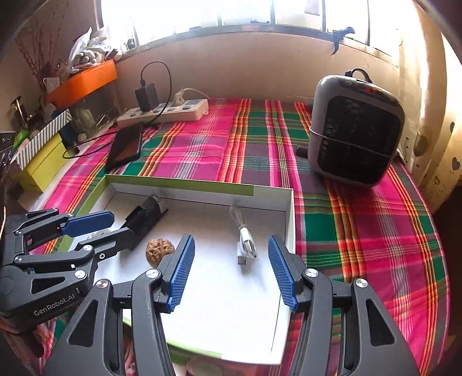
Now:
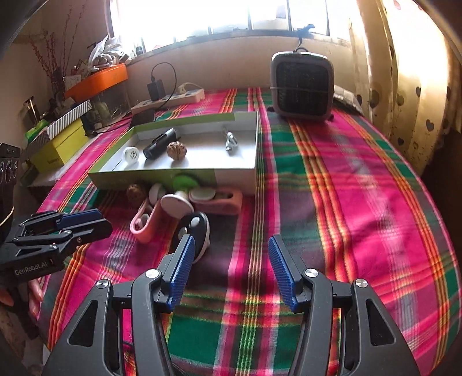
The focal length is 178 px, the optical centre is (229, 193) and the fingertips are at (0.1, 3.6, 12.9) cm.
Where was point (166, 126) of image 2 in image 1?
[147, 184]
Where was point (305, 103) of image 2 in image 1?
[356, 165]
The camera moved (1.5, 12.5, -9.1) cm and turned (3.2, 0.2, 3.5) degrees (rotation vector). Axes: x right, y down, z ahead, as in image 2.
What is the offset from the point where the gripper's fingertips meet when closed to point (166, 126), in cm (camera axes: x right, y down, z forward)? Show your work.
In image 1: (147, 184)
Lens distortion: too large to triangulate
Estimated depth: about 28.3 cm
Right of the camera: about -11.1 cm
Down from the camera: about -11.8 cm
From the fingertips = (right, down, depth) - fingertips = (-11.1, -11.8, 28.3) - (0.1, 3.6, 12.9) = (-11.2, -15.4, 15.4) cm
Between the fingers? no
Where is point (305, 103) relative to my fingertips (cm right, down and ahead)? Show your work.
In image 1: (356, 165)
Lens distortion: too large to triangulate
Estimated depth: about 26.2 cm
Right of the camera: about 13.1 cm
Down from the camera: about -15.8 cm
From the fingertips = (right, down, depth) - fingertips = (13.1, -15.8, 26.2) - (0.1, 3.6, 12.9) = (13.0, -19.4, 13.3) cm
Between the fingers? no
